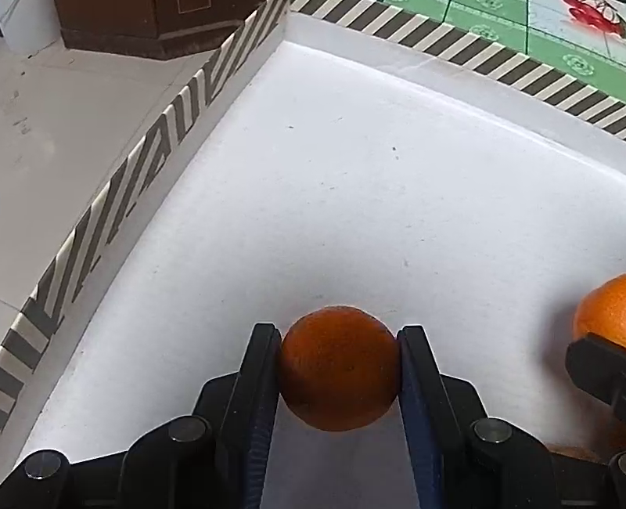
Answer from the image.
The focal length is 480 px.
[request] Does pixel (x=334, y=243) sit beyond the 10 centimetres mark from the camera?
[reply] Yes.
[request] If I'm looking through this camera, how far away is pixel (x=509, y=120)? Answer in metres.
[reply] It's 0.216 metres away.
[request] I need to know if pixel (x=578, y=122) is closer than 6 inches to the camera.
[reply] No.
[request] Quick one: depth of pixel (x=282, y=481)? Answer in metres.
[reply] Its depth is about 0.130 metres.
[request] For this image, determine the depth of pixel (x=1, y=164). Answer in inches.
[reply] I'd estimate 45.2 inches.
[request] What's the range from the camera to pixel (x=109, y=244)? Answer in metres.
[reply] It's roughly 0.140 metres from the lens.
